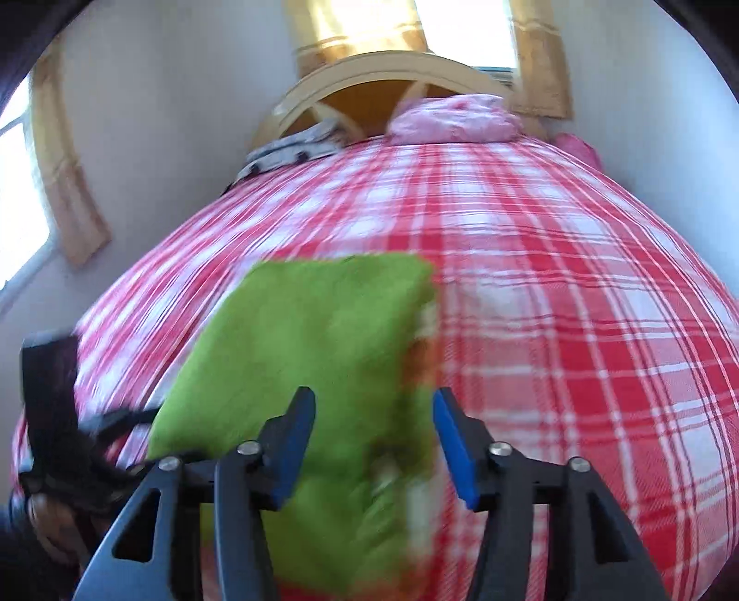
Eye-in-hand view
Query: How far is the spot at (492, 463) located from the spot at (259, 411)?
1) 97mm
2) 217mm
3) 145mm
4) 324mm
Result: 3)
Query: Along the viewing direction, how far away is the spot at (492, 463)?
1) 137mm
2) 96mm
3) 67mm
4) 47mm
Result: 3)
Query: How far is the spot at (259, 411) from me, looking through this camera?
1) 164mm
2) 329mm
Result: 1)
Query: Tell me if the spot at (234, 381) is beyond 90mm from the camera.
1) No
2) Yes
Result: 2)
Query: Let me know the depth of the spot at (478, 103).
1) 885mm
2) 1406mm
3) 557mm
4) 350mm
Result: 1)
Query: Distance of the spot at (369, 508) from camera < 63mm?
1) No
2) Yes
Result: 1)
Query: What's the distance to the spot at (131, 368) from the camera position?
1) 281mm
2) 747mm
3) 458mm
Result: 1)
